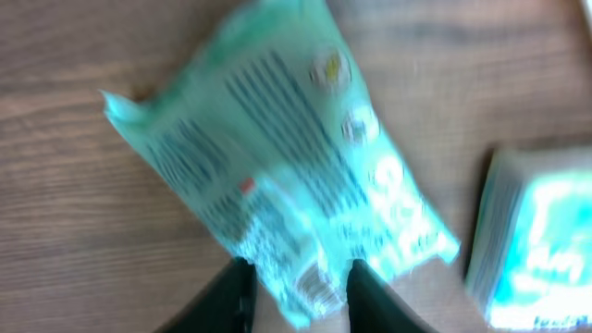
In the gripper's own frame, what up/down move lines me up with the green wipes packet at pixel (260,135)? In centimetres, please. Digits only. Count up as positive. 4.0
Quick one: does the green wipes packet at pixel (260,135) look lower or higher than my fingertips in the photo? higher
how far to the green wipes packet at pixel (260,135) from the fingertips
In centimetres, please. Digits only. 4.5
